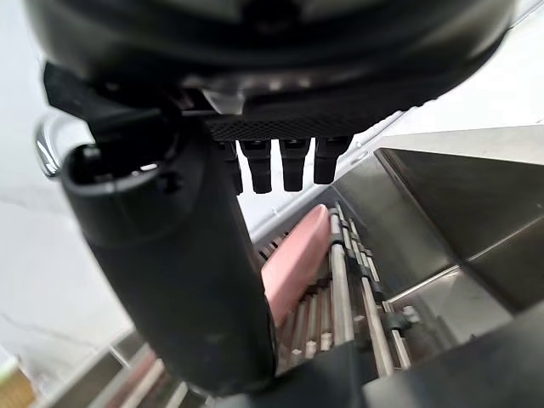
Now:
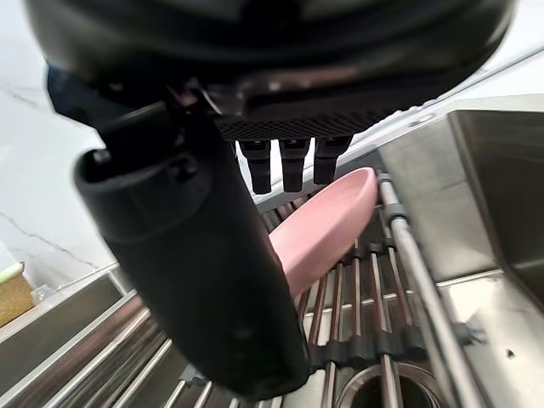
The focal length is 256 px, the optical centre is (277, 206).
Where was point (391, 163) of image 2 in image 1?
[343, 196]
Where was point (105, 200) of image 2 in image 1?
on the gripper
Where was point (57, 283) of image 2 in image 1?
[57, 371]
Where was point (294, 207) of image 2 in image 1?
[274, 248]
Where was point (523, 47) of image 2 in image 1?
hidden
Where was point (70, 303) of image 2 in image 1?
[76, 386]
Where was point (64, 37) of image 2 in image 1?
on the gripper
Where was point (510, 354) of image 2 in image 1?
[475, 338]
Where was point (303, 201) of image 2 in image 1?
[280, 241]
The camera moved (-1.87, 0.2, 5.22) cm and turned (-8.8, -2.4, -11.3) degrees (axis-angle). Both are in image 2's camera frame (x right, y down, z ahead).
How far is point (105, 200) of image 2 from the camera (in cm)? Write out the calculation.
Match in image 1: it moves with the camera, so can't triangulate
Estimated depth ≈ 4.8 cm
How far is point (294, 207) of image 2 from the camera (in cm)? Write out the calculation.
Match in image 1: (274, 248)
Lens distortion: small
With the camera's turn undone = (274, 248) rotated by (8.8, 2.4, 11.3) degrees = (280, 208)
Shift in x = 280 - 294 = -14 px
Pixels from centre = 280 - 277 = 3 px
Depth = (focal length · move right - pixels from centre · move ahead) / shift = (256 · (-1.87) - 3 · 5.22) / (-14) = (-478.72 - 15.66) / (-14) = -494.38 / (-14) = 35.3 cm
